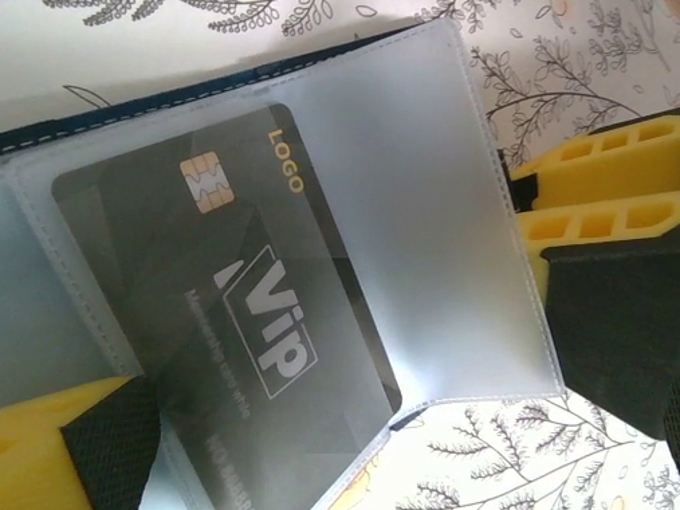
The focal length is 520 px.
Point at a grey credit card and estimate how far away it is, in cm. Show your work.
Location: (205, 234)
Edges: (166, 141), (314, 502)
Span in pixels = sqrt((314 - 166)^2 + (502 - 141)^2) = 390 px
Real span ≈ 8.6 cm
Depth = focal length * real span / span in pixels = 520 * 8.6 / 390 = 11.5 cm
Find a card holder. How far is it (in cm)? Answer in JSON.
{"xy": [293, 246], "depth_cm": 11.9}
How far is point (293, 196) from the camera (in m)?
0.12
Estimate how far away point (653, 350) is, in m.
0.11
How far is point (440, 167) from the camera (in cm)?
12.7
